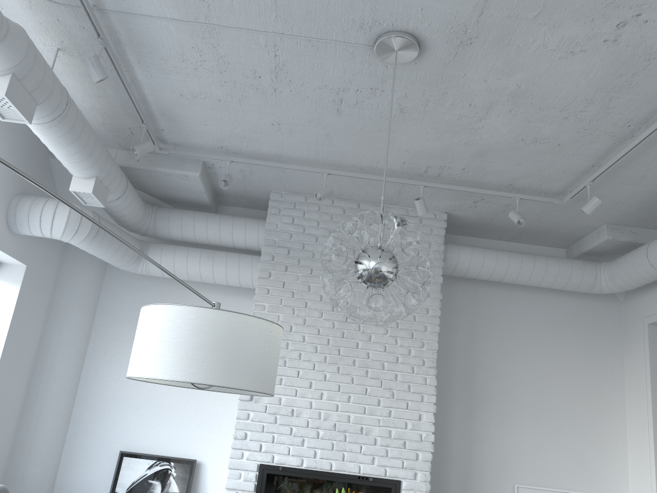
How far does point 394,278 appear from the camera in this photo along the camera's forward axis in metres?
2.70

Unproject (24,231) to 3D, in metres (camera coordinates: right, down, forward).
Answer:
(-2.32, -0.12, 4.34)

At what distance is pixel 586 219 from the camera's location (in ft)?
16.8

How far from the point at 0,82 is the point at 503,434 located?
4.88m

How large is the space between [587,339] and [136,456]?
14.5ft

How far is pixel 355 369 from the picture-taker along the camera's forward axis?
4.87 m

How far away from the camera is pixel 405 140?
413 centimetres

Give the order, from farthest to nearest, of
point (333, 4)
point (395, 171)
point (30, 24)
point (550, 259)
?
point (550, 259) → point (395, 171) → point (30, 24) → point (333, 4)

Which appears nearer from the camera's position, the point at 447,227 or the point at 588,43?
the point at 588,43

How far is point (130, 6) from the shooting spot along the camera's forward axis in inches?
121

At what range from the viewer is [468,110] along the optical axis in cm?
366

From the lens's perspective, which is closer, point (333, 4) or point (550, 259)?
point (333, 4)

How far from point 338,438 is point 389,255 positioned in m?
2.54

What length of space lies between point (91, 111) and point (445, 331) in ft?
12.2

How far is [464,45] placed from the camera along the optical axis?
306 cm

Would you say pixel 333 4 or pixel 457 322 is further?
pixel 457 322

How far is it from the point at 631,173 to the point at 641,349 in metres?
2.03

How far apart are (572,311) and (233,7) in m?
4.47

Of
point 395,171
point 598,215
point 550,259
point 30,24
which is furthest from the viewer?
point 550,259

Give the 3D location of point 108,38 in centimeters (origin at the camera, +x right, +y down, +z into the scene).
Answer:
(-130, -123, 337)

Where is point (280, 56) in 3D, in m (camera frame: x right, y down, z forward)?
(-0.29, -1.12, 3.35)

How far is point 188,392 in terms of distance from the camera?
5303 millimetres

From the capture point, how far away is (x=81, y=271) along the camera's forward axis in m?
5.35
